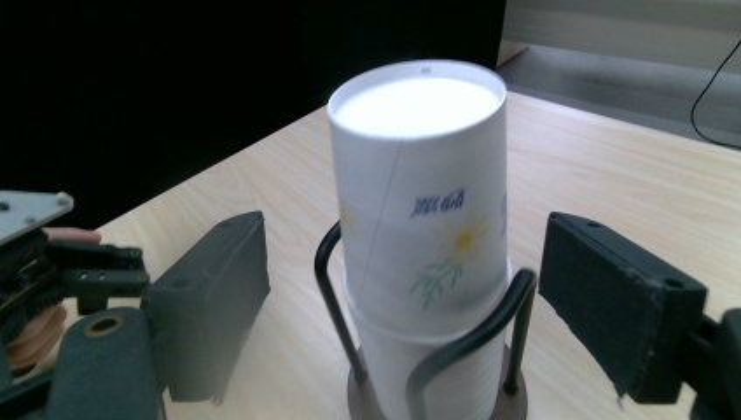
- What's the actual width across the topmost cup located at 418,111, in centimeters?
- about 5 cm
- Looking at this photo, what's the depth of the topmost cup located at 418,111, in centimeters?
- about 11 cm
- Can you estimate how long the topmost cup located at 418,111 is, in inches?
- about 4 in
